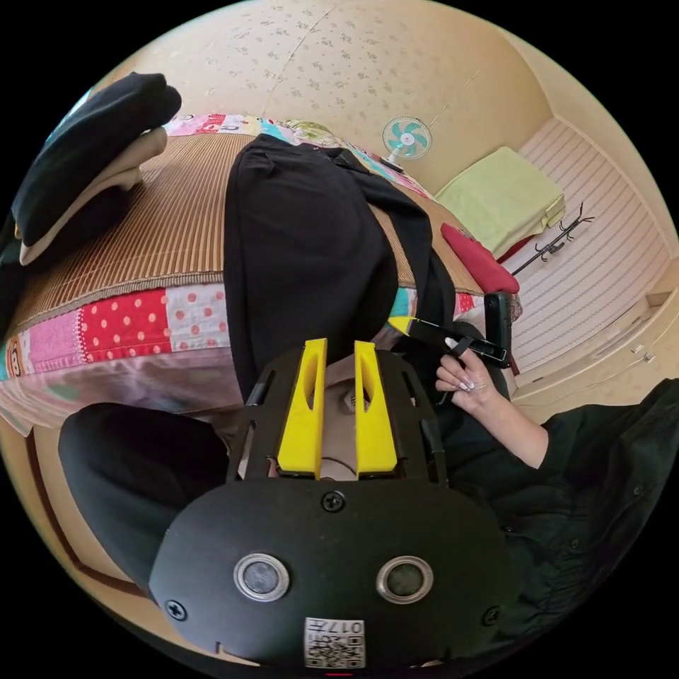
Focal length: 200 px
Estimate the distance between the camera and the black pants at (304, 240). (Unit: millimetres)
270
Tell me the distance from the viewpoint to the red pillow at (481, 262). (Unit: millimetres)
606
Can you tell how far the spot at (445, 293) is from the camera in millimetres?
416
